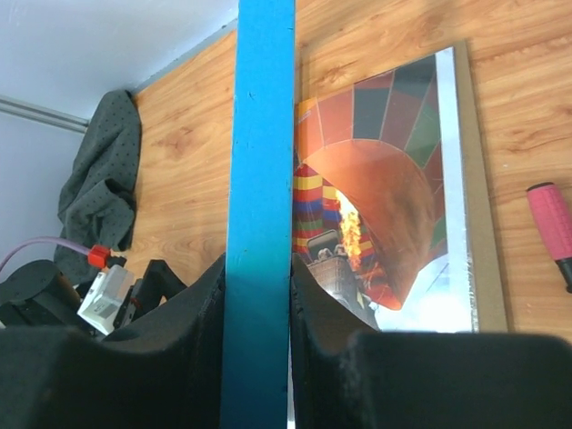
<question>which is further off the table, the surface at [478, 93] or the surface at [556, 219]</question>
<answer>surface at [556, 219]</answer>
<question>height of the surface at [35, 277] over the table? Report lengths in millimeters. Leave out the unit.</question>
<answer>217</answer>
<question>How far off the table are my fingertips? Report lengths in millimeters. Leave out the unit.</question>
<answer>243</answer>
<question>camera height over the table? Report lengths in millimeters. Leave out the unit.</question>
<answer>348</answer>
